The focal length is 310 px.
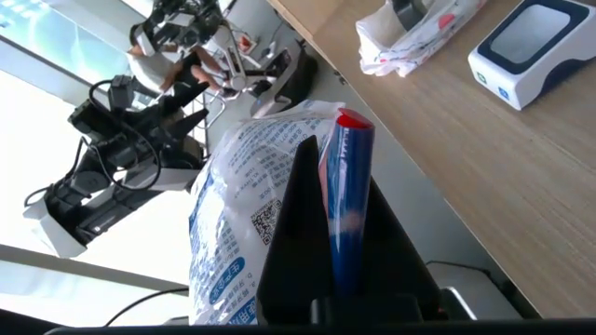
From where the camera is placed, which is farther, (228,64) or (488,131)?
(228,64)

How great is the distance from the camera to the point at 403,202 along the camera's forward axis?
1.270m

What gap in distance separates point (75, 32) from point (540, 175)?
4.313m

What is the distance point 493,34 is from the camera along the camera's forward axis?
0.400 m

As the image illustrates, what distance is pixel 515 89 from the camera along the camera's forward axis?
36.3cm

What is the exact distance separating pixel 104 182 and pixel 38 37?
3653 mm

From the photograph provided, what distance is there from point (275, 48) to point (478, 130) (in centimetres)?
259.8

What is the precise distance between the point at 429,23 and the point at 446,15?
26mm

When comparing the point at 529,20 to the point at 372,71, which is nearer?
the point at 529,20

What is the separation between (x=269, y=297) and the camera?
0.218ft

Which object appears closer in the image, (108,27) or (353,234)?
(353,234)

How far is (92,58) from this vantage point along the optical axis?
11.279 ft

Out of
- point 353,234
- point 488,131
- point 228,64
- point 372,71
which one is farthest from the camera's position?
point 228,64

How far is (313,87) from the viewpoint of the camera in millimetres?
2104

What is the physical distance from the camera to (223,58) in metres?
2.063

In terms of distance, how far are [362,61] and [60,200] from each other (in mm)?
660

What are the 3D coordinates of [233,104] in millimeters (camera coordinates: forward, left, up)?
(3092, 649, 628)

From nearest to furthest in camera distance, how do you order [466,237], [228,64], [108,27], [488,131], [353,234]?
1. [353,234]
2. [488,131]
3. [466,237]
4. [228,64]
5. [108,27]

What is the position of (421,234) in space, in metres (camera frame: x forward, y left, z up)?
(1.140, -0.465, -0.254)

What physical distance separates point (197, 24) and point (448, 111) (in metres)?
1.828

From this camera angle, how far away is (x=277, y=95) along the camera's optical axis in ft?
6.774

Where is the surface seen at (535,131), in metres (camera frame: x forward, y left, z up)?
(0.368, -0.290, 0.042)

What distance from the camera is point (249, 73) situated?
2.218 m
